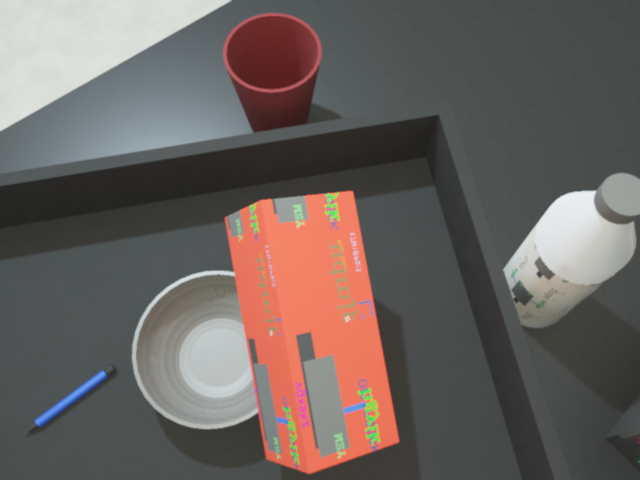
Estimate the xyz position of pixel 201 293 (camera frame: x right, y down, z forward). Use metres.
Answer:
(-0.101, 0.045, 0.555)

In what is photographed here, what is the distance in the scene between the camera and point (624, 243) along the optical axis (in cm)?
43.5

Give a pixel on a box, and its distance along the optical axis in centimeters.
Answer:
[311, 330], 44.9 centimeters

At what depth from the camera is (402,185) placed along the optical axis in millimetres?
624

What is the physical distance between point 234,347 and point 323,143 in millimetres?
194

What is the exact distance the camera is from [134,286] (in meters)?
0.582

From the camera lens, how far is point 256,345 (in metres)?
0.481

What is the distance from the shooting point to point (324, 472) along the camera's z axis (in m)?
0.521

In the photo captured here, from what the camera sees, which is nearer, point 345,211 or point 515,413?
point 345,211

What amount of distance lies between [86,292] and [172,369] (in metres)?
0.110

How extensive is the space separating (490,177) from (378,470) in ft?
0.961

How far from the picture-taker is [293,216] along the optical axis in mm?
455

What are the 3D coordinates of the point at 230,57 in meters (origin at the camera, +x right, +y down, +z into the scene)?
(-0.079, -0.162, 0.578)

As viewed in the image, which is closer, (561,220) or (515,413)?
(561,220)

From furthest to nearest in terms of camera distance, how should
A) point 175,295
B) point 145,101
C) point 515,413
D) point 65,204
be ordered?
point 145,101, point 65,204, point 175,295, point 515,413

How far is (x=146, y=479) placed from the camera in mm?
518

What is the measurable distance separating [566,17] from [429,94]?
0.186 meters

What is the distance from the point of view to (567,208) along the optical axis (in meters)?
0.449

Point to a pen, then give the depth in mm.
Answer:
(72, 398), 535 mm
